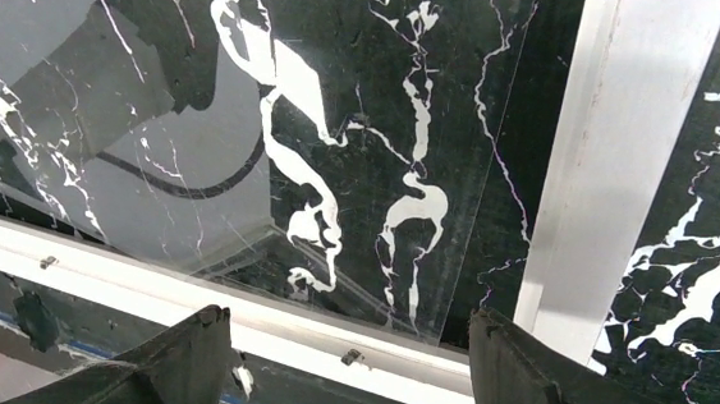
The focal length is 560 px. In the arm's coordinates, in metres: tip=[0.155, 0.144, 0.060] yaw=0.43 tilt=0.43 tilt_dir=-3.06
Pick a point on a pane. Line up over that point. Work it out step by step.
Pane: at (235, 106)
Where the gripper would land: (408, 213)
Error right in the image ≈ -0.061 m
Error up in the image ≈ 0.027 m
Image right, in the arm's axes = (cos(yaw), sin(yaw)) = (cos(0.43), sin(0.43)) = (0.909, 0.417)
Image up, in the arm's axes = (-sin(yaw), cos(yaw)) = (-0.417, 0.909)
Move = error right * image right + error up * image up = -0.061 * (0.909, 0.417) + 0.027 * (-0.417, 0.909) = (-0.067, -0.001) m
New position = tip + move = (0.155, 0.144) + (-0.067, -0.001) = (0.088, 0.143) m
Distance to move = sqrt((-0.067)^2 + (-0.001)^2) = 0.067 m
Lined up to begin with (within 0.02 m)? 0.067 >= 0.02, so no
